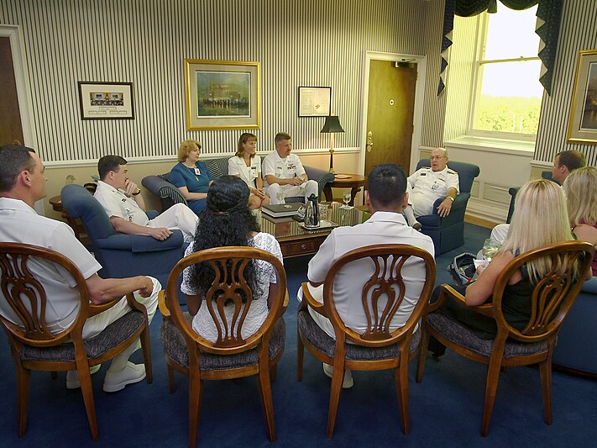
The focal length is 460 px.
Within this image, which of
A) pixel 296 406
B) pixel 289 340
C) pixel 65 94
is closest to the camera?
pixel 296 406

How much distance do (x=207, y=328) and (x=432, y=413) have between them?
1196mm

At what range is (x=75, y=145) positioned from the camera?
4.73m

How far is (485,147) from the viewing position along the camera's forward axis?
6.04 meters

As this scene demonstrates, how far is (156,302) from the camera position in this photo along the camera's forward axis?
251cm

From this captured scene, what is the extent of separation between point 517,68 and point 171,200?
473 cm

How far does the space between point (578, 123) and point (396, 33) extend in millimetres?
2738

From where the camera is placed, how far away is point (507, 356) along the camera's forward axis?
80.8 inches

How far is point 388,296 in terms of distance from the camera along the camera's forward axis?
188 cm

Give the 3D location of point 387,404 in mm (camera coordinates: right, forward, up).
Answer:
(450, 2314, -914)

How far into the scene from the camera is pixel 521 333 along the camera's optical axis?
2.01m

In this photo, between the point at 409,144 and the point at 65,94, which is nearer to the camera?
the point at 65,94

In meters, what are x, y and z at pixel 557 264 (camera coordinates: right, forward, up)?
(1.05, 1.85, -0.16)

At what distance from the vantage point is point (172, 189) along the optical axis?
14.7ft

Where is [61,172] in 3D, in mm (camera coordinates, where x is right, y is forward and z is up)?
(-2451, 4702, 530)

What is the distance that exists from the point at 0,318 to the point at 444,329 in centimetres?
199

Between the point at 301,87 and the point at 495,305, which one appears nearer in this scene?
the point at 495,305

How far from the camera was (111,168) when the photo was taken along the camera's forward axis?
320cm

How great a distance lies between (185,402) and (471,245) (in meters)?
3.71

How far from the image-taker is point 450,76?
254 inches

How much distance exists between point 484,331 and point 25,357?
6.67ft

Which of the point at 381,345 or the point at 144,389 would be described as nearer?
the point at 381,345

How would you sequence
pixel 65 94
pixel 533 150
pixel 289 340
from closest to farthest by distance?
pixel 289 340 → pixel 65 94 → pixel 533 150
